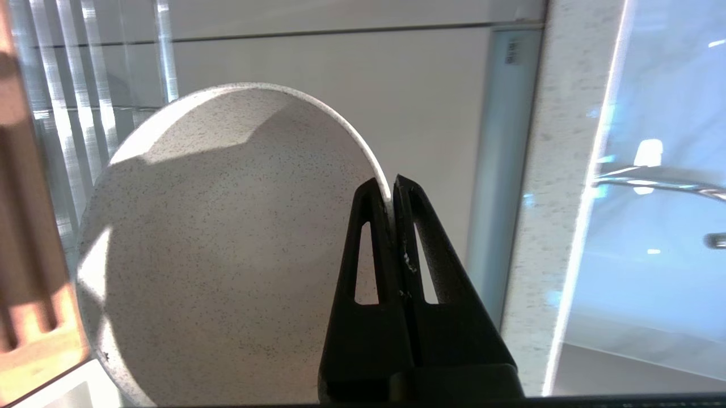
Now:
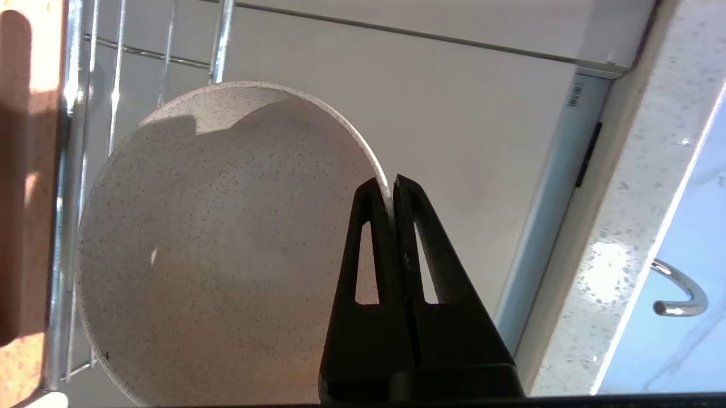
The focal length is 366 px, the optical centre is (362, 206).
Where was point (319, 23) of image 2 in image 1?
[265, 42]
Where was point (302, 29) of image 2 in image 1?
[254, 51]
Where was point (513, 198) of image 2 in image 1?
[457, 164]
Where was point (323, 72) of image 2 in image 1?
[277, 84]
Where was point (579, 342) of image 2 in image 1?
[534, 288]
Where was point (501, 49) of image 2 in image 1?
[418, 29]
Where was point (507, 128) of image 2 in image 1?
[439, 101]
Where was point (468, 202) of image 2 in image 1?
[418, 175]
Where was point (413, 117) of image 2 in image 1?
[356, 107]
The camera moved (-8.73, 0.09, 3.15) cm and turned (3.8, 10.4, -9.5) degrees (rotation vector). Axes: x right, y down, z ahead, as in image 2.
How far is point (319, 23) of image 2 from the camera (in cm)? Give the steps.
Same point in image 1: (265, 42)
Lens distortion: small
Without the rotation = (265, 42) rotated by (-3.8, -10.4, 9.5) degrees = (222, 42)
Disparity in x = 222 - 319 = -97 px
Pixels from centre = 222 - 362 = -140 px
Depth = (focal length * move right - pixels from centre * move ahead) / disparity = (366 * (-8.73) - (-140) * 3.15) / (-97) = (-3195.18 - (-441)) / (-97) = -2754.18 / (-97) = 28.4 cm
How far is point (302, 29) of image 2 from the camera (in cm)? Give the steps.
Same point in image 1: (254, 51)
Lens distortion: small
Without the rotation = (254, 51) rotated by (-3.8, -10.4, 9.5) degrees = (209, 48)
Disparity in x = 209 - 302 = -93 px
Pixels from centre = 209 - 362 = -153 px
Depth = (focal length * move right - pixels from centre * move ahead) / disparity = (366 * (-8.73) - (-153) * 3.15) / (-93) = (-3195.18 - (-481.95)) / (-93) = -2713.23 / (-93) = 29.2 cm
